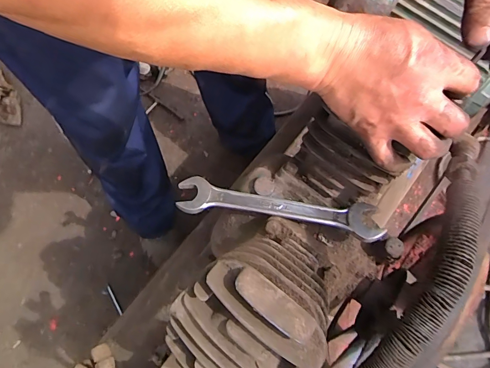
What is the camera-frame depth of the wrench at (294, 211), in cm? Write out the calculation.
Edges: (176, 201), (387, 235)
Actual size across the line of sight ≈ 22.5 cm
Size in pixels = √((387 − 176)² + (235 − 201)²) = 214 px
Focal length ≈ 360 px
Distance from the camera = focal length × actual size / size in pixels = 360 × 22.5 / 214 = 37.9 cm
